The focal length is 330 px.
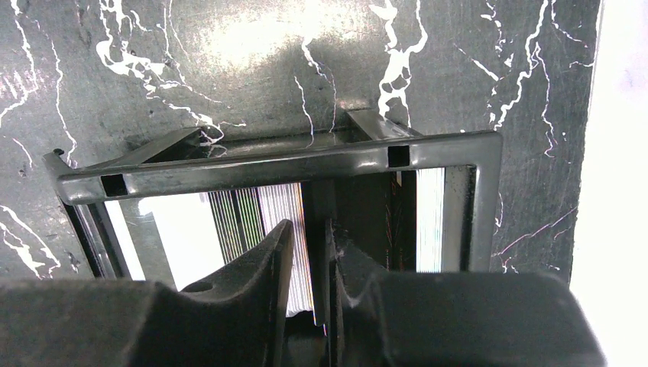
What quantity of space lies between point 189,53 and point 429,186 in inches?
5.09

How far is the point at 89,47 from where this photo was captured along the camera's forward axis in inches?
6.17

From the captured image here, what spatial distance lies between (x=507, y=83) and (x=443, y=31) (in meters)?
0.046

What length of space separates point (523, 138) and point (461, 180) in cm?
10.6

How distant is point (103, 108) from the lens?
0.167 meters

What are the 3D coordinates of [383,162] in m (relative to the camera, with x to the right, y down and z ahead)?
(0.018, -0.007, 0.100)

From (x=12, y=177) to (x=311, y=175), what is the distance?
180mm

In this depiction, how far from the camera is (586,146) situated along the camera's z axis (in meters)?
0.193

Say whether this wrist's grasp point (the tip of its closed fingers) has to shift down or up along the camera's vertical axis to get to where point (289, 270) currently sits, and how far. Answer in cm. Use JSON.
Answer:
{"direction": "down", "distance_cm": 1.9}

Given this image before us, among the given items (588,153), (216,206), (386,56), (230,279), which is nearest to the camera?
(230,279)

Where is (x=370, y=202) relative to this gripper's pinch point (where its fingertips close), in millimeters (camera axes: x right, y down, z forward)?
(30, -10, 9)

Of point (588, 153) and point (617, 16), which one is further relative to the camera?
point (588, 153)

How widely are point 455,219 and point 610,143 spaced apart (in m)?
0.152

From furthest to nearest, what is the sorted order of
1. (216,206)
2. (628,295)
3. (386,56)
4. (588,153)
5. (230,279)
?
(628,295), (588,153), (386,56), (216,206), (230,279)

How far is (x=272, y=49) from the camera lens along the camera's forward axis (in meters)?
0.163

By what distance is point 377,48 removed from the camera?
166 mm

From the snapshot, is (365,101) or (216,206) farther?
(365,101)

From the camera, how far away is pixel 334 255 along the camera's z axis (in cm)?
9.9

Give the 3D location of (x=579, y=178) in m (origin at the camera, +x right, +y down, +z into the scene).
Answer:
(0.155, -0.005, 0.199)

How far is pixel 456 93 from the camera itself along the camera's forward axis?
6.94 inches

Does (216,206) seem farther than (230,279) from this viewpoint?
Yes

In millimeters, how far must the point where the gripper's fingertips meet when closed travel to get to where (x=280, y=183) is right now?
52

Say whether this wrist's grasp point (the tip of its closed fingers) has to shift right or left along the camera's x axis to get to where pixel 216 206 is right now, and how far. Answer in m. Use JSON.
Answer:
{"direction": "left", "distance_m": 0.035}

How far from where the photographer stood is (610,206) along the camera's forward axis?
0.210 meters

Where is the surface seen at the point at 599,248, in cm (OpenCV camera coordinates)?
(18.5, 4.2, 22.0)

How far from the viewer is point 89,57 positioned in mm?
158

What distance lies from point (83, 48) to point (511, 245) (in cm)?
26.4
